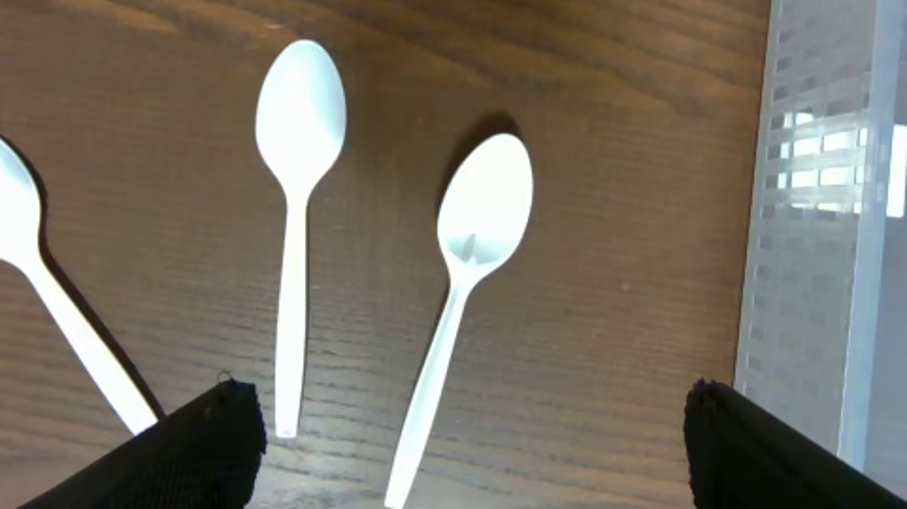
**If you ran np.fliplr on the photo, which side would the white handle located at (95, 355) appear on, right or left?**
Right

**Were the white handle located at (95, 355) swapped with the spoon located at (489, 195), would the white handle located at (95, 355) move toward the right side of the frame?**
Yes

